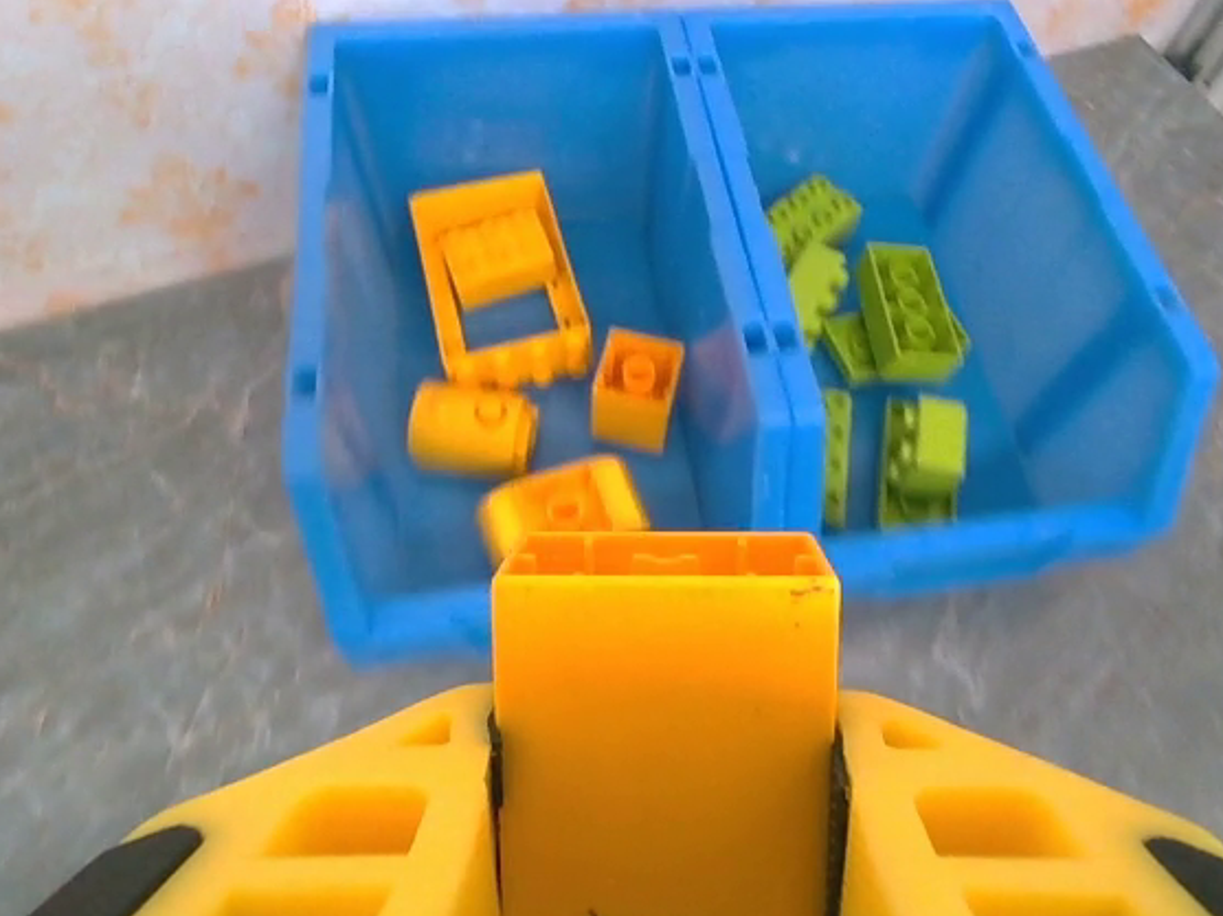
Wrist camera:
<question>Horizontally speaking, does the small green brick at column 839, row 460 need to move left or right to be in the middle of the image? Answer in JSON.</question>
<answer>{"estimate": "left"}</answer>
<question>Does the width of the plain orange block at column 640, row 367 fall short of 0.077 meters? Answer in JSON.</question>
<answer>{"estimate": true}</answer>
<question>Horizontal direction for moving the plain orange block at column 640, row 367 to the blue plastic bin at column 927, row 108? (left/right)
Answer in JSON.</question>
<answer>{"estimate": "right"}</answer>
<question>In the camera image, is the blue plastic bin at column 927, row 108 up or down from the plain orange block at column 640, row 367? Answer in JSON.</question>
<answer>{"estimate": "up"}</answer>
